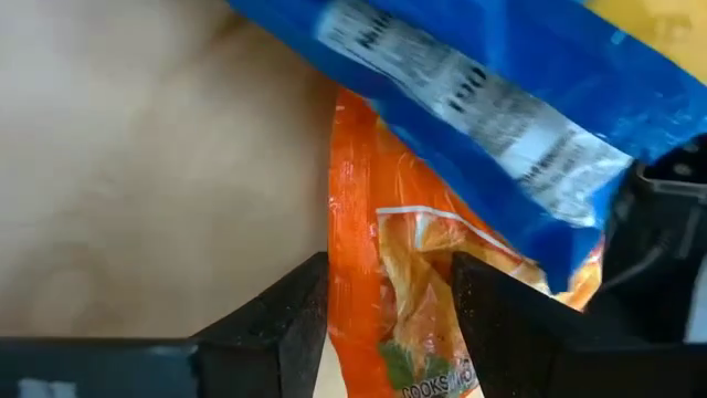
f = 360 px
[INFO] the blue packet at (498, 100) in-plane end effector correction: 0.8in to the right; 2.0in up
